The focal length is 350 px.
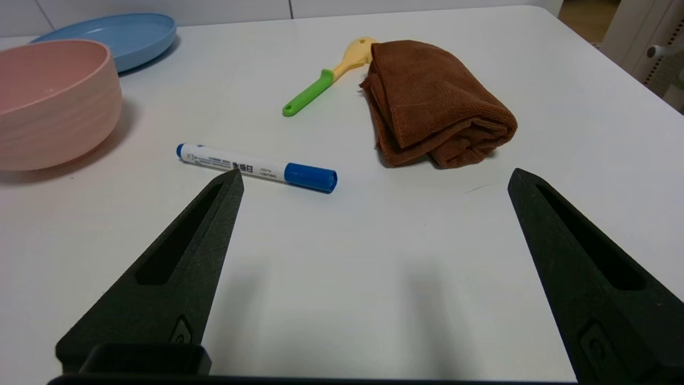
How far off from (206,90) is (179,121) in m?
0.065

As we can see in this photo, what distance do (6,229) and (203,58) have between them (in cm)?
30.5

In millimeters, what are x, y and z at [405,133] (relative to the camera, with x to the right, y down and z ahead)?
(45, -44, 254)

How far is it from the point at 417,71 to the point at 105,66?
0.871ft

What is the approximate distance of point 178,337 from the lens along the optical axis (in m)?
0.073

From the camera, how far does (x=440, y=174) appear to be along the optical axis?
0.274 m

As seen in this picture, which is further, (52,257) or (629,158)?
(629,158)

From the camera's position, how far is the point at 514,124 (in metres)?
0.250

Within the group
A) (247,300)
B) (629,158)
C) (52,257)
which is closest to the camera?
(247,300)

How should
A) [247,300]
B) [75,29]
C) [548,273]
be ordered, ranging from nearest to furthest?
[548,273], [247,300], [75,29]

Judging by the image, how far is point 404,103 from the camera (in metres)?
0.271

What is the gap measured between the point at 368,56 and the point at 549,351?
13.83 inches

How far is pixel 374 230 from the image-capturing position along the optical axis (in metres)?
0.238

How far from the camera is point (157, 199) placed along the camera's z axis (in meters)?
0.273

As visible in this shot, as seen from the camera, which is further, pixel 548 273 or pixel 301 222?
pixel 301 222

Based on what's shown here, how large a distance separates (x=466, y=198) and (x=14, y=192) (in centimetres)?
37.0

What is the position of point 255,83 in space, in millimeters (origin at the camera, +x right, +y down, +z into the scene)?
(-105, -130, 404)

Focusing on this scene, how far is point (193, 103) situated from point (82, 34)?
0.317 metres

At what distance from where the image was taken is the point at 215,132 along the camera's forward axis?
0.335m

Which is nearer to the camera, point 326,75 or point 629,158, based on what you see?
point 629,158

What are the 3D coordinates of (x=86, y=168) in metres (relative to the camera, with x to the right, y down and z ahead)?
(-0.232, -0.024, 0.308)

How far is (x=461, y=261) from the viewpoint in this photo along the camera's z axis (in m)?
0.215

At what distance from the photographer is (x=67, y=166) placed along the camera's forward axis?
1.021 feet
